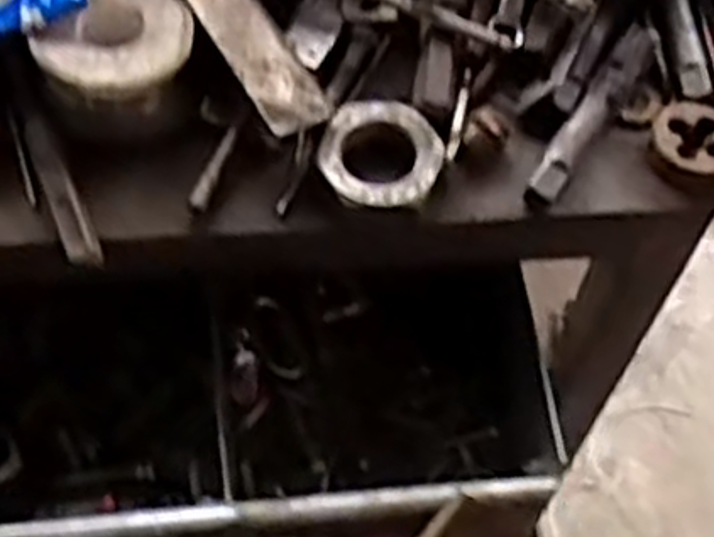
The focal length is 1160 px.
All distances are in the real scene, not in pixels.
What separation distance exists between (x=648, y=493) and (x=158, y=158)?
1.066 metres

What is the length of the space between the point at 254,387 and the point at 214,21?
0.475ft

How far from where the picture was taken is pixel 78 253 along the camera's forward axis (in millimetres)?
364

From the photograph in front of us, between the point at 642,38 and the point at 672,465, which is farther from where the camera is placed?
the point at 672,465

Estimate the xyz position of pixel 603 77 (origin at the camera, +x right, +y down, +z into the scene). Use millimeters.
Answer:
(84, -65, 403)

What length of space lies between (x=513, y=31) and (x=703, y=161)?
0.080 metres

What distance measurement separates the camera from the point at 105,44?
380 millimetres

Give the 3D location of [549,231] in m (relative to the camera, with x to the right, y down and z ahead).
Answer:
(0.065, -0.012, 0.395)

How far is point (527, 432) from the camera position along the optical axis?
0.456 meters

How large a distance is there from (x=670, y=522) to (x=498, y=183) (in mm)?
1023

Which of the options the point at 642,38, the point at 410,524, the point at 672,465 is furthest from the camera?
the point at 672,465

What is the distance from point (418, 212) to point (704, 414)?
1098 millimetres

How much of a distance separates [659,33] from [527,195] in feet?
0.278

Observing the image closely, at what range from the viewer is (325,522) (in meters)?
0.369

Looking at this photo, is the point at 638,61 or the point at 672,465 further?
the point at 672,465

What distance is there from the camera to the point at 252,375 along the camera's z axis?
1.495ft

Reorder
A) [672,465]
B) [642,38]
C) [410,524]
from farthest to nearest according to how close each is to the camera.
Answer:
[672,465]
[642,38]
[410,524]

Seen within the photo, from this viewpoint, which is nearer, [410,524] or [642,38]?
[410,524]

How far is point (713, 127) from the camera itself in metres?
0.399

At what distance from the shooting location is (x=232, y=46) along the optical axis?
385 mm

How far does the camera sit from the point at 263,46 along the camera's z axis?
0.387m

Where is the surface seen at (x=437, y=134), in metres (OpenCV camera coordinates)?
(0.026, -0.044, 0.387)

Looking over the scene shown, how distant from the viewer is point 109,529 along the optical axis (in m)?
0.363
